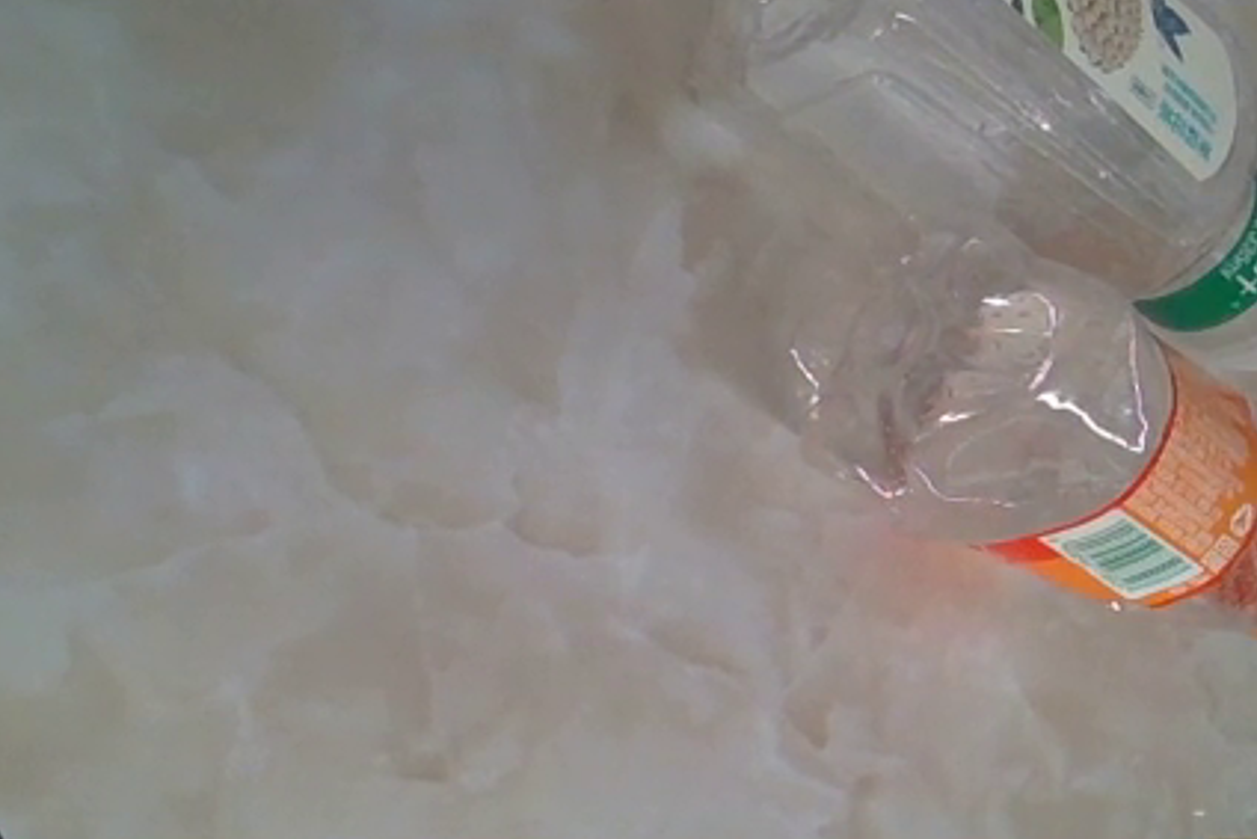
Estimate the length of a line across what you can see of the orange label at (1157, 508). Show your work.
Physical span ≈ 4.8 cm
Edges: (1076, 591), (1250, 414)
Span in the image = √((1250 − 1076)² + (591 − 414)²) = 248 px
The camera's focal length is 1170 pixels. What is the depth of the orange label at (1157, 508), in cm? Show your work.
Depth = focal length × physical span ÷ span in the image = 1170 × 4.8 ÷ 248 = 22.6 cm
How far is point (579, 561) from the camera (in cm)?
21.3
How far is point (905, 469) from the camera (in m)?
0.206
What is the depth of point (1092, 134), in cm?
20.5
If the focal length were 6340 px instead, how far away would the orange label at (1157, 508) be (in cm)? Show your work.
Depth = focal length × physical span ÷ span in the image = 6340 × 4.8 ÷ 248 = 122.7 cm
